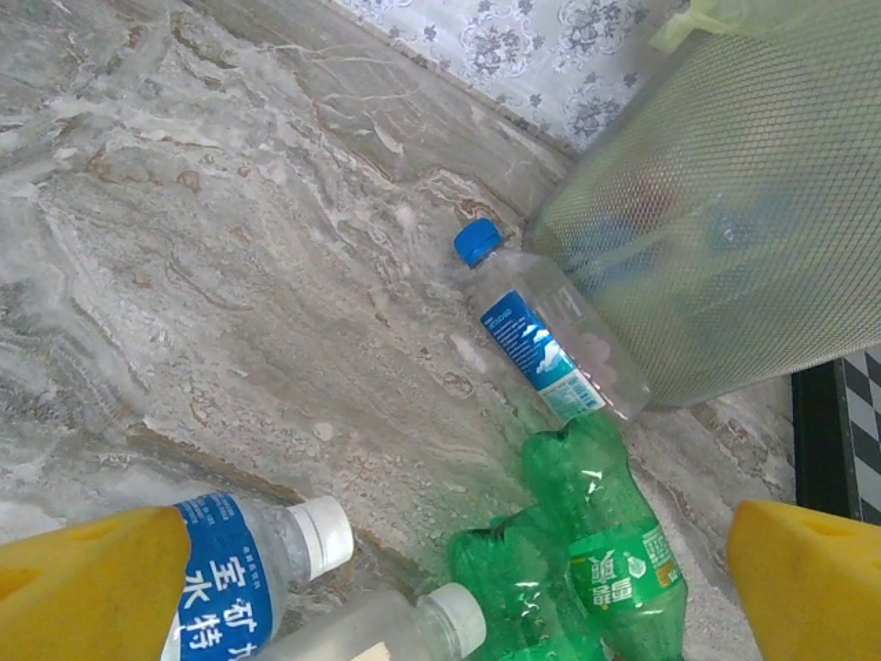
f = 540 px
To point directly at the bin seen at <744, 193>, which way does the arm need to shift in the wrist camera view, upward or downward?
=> Up.
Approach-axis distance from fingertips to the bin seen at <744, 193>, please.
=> Approx. 205 millimetres.
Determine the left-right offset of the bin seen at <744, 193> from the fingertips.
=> Right by 145 millimetres.
